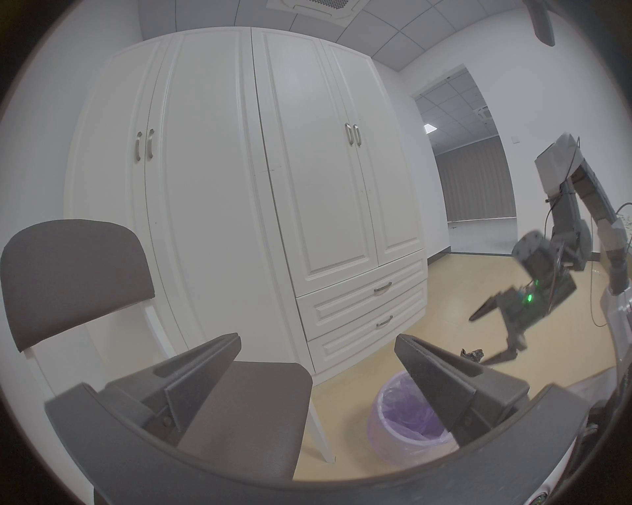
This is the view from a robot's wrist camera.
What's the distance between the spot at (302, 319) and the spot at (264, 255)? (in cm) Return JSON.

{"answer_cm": 26.3}

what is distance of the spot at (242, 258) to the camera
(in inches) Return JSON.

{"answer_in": 19.6}

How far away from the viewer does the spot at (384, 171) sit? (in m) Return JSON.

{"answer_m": 0.742}

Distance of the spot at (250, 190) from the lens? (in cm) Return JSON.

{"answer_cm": 49.8}

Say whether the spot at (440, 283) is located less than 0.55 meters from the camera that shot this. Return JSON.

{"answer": false}

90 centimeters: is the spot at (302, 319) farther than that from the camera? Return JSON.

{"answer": false}

